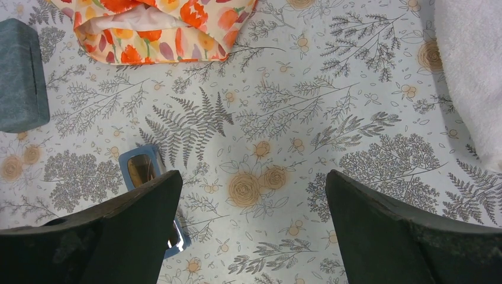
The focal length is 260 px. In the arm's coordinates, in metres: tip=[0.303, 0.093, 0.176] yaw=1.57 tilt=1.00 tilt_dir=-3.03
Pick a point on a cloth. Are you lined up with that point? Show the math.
Cloth: at (141, 32)
Going straight down, the gripper lands at: (278, 175)
Offset right in the image ~ -0.174 m
Offset up in the image ~ 0.188 m
Image right, in the arm's axes = (cos(yaw), sin(yaw)) = (cos(1.57), sin(1.57)) = (0.001, 1.000)
Image up, in the arm's axes = (-sin(yaw), cos(yaw)) = (-1.000, 0.001)
Move = offset right * image right + offset up * image up = -0.174 * (0.001, 1.000) + 0.188 * (-1.000, 0.001) = (-0.188, -0.174) m
Target = tip + move = (0.303, 0.093) + (-0.188, -0.174) = (0.115, -0.081) m
Distance to move = sqrt((-0.188)**2 + (-0.174)**2) = 0.256 m
Lined up (within 0.02 m)? 0.256 >= 0.02, so no
